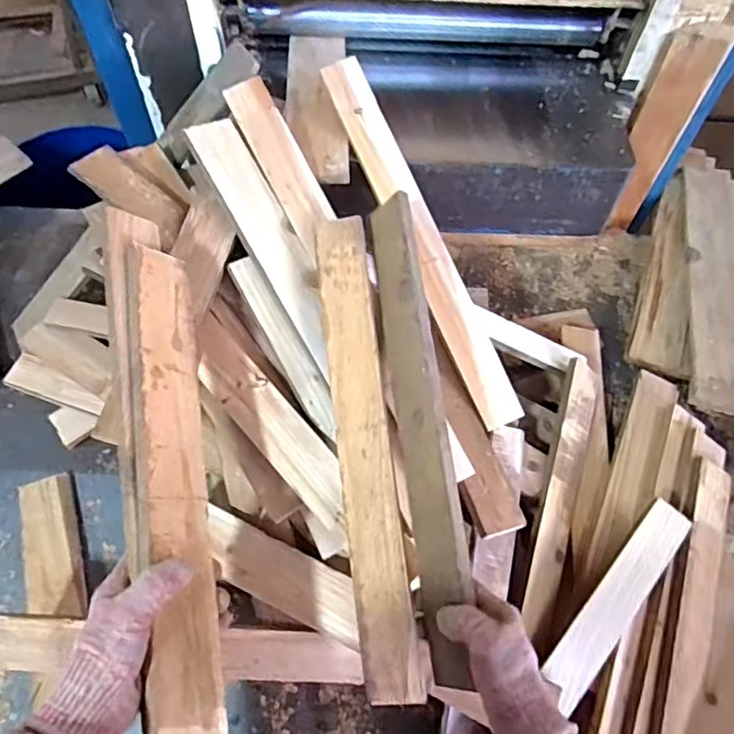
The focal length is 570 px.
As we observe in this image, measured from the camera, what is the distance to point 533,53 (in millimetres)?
835

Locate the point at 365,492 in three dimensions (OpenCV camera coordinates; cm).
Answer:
(-0.1, 12.6, 56.8)

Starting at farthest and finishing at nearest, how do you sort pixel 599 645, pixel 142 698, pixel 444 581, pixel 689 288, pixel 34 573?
pixel 689 288 → pixel 34 573 → pixel 599 645 → pixel 444 581 → pixel 142 698

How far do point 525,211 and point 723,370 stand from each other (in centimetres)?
35.9

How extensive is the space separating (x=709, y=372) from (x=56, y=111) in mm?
2397

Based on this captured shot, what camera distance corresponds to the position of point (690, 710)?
0.585 m

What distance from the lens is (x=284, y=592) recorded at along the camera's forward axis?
2.023 ft

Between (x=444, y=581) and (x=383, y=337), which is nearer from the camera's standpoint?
(x=444, y=581)

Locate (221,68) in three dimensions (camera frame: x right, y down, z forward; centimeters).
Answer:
(-18.3, -37.6, 71.6)

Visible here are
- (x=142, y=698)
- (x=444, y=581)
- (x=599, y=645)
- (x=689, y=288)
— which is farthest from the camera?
(x=689, y=288)

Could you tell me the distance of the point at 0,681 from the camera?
0.638 metres

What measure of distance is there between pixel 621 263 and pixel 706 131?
1.632 m

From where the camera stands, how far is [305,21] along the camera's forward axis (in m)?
0.781

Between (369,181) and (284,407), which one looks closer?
(284,407)

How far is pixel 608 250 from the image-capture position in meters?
0.980

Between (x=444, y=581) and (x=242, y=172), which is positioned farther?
(x=242, y=172)

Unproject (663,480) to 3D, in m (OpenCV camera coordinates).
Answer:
(0.371, 0.141, 0.711)

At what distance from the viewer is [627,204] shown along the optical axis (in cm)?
95.3

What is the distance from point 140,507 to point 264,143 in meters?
0.429

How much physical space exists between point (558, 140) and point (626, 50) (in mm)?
172

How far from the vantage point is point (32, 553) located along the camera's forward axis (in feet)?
2.243

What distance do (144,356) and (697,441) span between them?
680 mm

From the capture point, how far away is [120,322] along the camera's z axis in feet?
1.710
